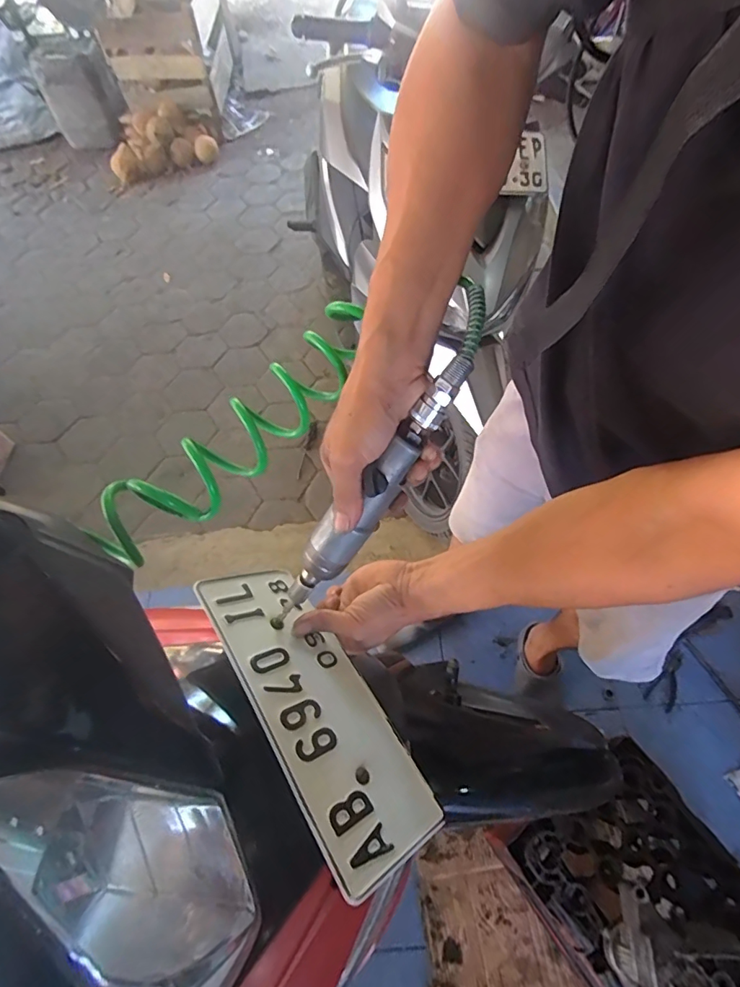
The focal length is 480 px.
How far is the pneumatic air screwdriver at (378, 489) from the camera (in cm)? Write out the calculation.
Edges: (473, 363), (271, 624)
Real size across the line of sight ≈ 25.9 cm
Apparent size = sqrt((473 - 271)^2 + (624 - 363)^2) = 330 px
Distance from the camera = focal length * real size / apparent size = 480 * 25.9 / 330 = 37.7 cm
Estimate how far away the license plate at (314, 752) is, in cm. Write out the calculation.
Edges: (225, 576), (380, 885)
Real size across the line of sight ≈ 29.7 cm
Apparent size = sqrt((380 - 225)^2 + (885 - 576)^2) = 346 px
Distance from the camera = focal length * real size / apparent size = 480 * 29.7 / 346 = 41.2 cm
